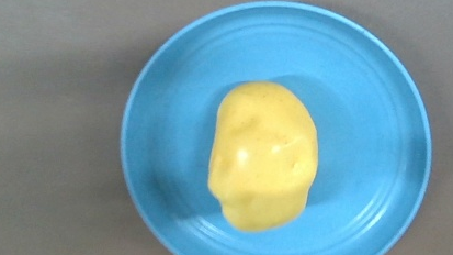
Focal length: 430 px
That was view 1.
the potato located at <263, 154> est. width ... 6.3 cm
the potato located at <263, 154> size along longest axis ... 9.1 cm
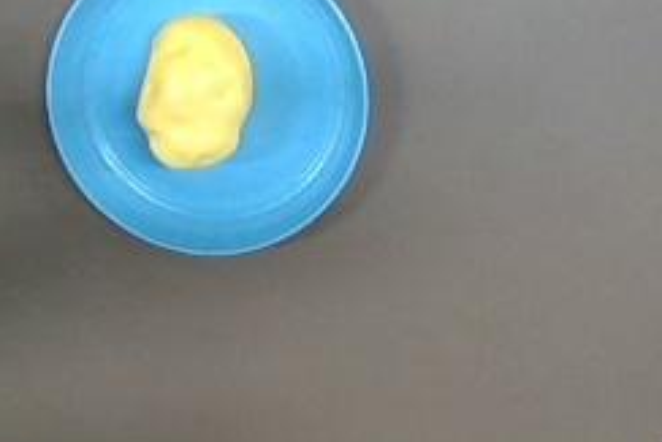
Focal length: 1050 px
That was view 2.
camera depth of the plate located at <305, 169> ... 66.4 cm
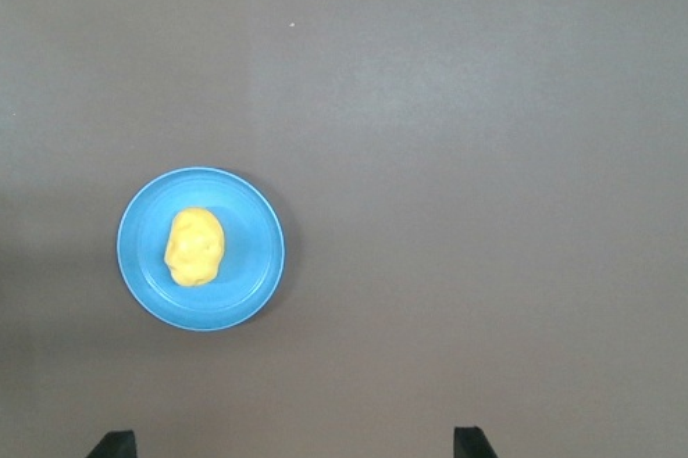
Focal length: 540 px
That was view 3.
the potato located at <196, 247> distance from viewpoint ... 60.1 cm
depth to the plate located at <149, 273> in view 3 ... 66.1 cm
